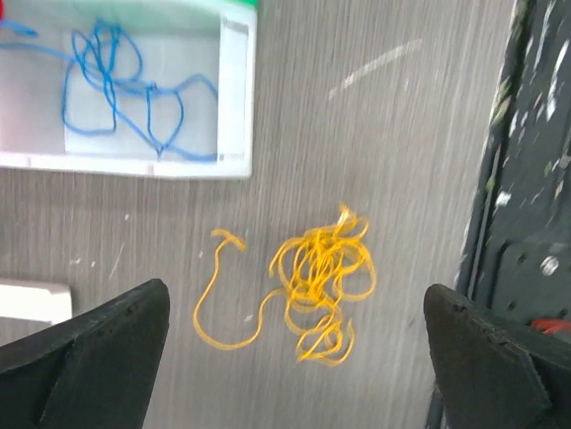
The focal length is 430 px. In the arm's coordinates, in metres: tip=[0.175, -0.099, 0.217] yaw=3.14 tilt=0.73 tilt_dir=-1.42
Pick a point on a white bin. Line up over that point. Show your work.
White bin: pixel (234, 99)
Where the gripper would land: (333, 223)
Offset right in the picture ≈ -0.069 m
Offset up in the picture ≈ 0.094 m
Picture right, in the arm's axes = (cos(yaw), sin(yaw)) = (cos(3.14), sin(3.14)) = (-1.000, 0.002)
Picture up, in the arm's axes = (-sin(yaw), cos(yaw)) = (-0.002, -1.000)
Move = offset right × picture right + offset up × picture up = -0.069 × (-1.000, 0.002) + 0.094 × (-0.002, -1.000) = (0.069, -0.094) m
Target = tip + move = (0.175, -0.099) + (0.069, -0.094) = (0.244, -0.193) m
Distance to move = √(0.069² + (-0.094)²) = 0.117 m
Lined up before the move (within 0.02 m)? 0.117 ≥ 0.02, so no
